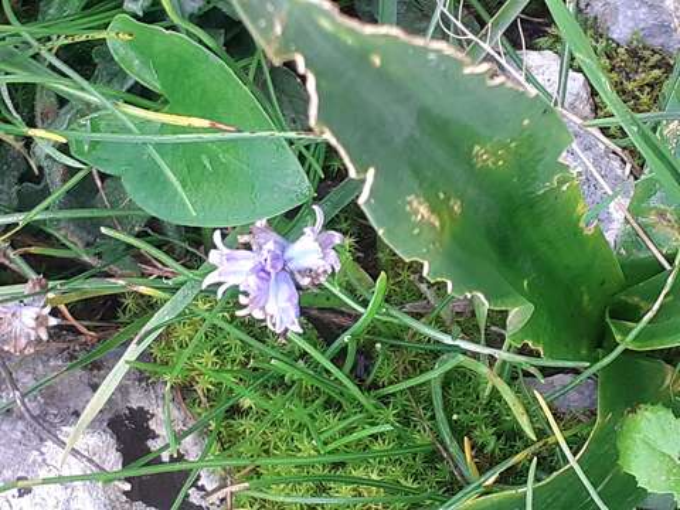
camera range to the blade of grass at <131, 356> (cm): 39.4
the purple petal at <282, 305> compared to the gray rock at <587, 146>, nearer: purple petal
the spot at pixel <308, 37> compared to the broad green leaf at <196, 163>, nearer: spot at pixel <308, 37>
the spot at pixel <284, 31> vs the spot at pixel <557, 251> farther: spot at pixel <557, 251>
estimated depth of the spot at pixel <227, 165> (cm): 39.5
